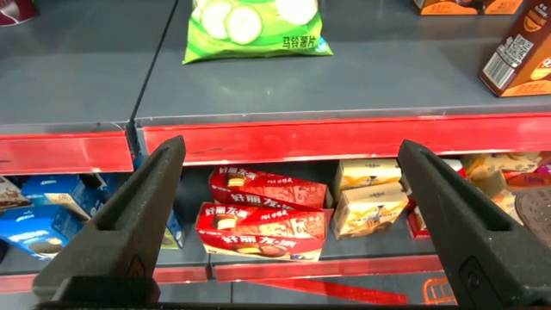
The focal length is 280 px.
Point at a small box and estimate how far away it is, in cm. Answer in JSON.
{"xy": [264, 232], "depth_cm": 49.8}
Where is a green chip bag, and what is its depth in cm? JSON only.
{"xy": [239, 28], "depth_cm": 29.7}
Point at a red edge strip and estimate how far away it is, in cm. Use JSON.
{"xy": [402, 265], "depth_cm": 60.7}
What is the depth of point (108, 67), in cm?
32.1
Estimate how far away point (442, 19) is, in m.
0.425
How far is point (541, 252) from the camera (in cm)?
7.1
